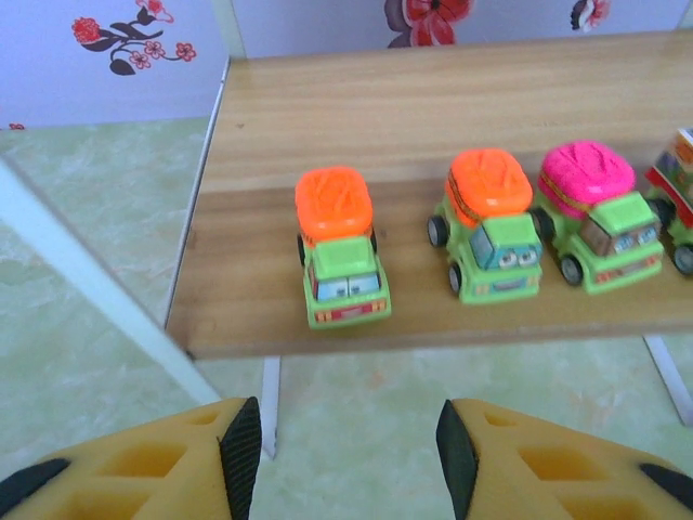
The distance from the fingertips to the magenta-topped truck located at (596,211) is 0.11 m.
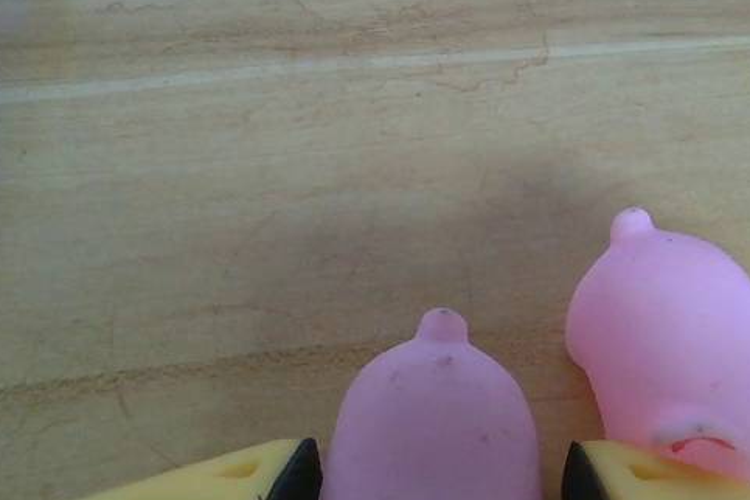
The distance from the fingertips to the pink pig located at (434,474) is 0.02 m.
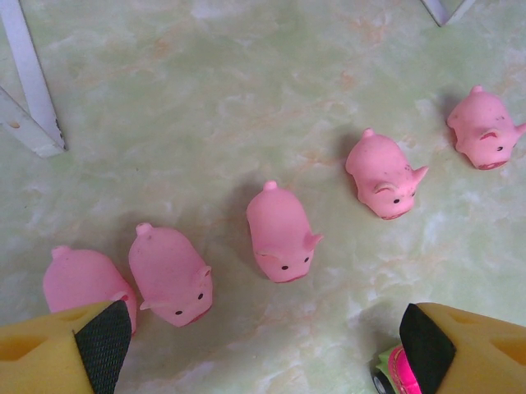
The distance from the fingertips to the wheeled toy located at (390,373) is 0.09 m.
